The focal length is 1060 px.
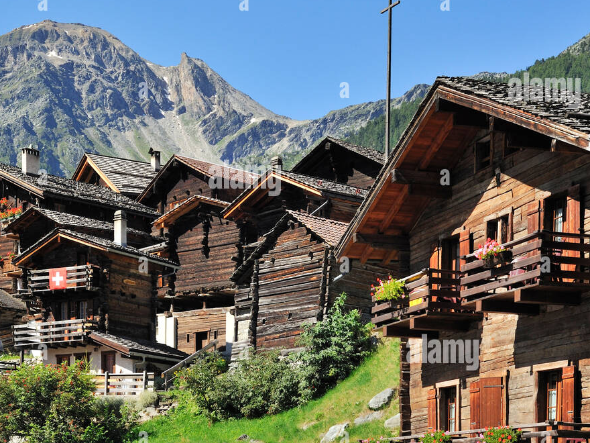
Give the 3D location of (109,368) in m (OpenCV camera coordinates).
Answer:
(-9.07, 7.21, 51.68)

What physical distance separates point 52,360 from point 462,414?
105ft

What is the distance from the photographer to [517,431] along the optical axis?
2152cm

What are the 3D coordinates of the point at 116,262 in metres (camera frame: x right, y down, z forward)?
(-9.22, 2.10, 54.68)

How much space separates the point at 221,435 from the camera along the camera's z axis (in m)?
38.1

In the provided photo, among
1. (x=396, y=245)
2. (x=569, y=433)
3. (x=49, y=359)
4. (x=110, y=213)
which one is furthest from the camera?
(x=110, y=213)

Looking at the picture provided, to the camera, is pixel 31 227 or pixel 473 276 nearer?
pixel 473 276

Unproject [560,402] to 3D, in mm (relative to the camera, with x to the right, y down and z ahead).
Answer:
(5550, 3777, 22537)

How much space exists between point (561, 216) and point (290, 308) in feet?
76.5

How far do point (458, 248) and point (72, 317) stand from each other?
102ft

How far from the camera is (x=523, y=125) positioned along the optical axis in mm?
22607

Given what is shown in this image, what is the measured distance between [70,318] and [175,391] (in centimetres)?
1203

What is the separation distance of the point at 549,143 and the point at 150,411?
84.2ft

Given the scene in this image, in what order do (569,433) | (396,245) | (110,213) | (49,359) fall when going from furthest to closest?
(110,213), (49,359), (396,245), (569,433)

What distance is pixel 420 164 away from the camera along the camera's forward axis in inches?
1102

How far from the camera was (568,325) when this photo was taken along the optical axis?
22.9m

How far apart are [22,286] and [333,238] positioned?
26892mm

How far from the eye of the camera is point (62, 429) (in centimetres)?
3966

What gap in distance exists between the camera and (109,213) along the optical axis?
228 feet

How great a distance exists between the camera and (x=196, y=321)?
5897cm

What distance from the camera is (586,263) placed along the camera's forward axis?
22.1m

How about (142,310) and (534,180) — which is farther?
(142,310)

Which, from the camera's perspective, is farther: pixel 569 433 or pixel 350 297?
pixel 350 297
